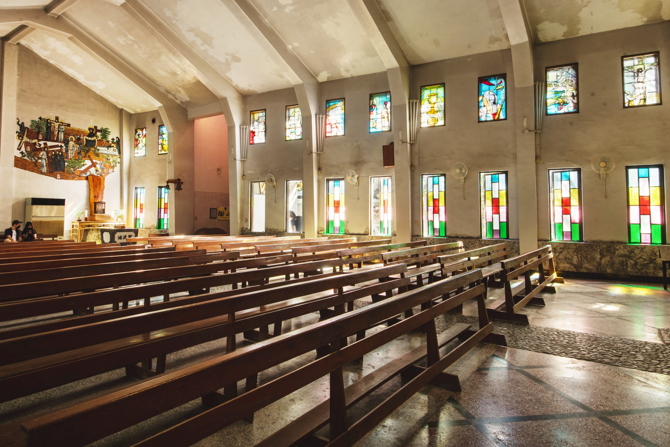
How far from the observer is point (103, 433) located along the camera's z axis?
3.40ft

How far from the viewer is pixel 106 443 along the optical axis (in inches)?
81.2

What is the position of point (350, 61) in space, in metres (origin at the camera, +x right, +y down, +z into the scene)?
(0.40, -4.39, 11.19)

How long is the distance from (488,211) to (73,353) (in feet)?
31.4

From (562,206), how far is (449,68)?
417 centimetres

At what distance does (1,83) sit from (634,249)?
17.1 m

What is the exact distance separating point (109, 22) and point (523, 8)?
35.7 feet

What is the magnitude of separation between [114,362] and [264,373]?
5.29 feet

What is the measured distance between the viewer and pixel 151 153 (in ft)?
50.9

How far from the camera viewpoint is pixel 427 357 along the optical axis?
2.75m

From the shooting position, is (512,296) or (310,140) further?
(310,140)

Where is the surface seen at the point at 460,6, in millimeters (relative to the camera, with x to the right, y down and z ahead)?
(2684, -4698, 9027)

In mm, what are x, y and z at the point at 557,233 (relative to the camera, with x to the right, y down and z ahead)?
(4779, 171, 9601)

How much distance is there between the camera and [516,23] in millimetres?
8660

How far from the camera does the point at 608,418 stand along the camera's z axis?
259 cm

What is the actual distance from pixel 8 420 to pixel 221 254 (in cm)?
306

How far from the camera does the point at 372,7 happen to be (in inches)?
363

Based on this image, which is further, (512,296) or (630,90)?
(630,90)

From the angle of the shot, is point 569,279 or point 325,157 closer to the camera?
point 569,279

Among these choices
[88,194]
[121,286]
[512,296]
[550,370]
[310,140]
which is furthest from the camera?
[88,194]

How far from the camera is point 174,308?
2184mm

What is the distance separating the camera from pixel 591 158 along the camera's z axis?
9.22 meters

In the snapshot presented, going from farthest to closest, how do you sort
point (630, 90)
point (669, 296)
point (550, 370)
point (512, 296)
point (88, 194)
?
point (88, 194) → point (630, 90) → point (669, 296) → point (512, 296) → point (550, 370)
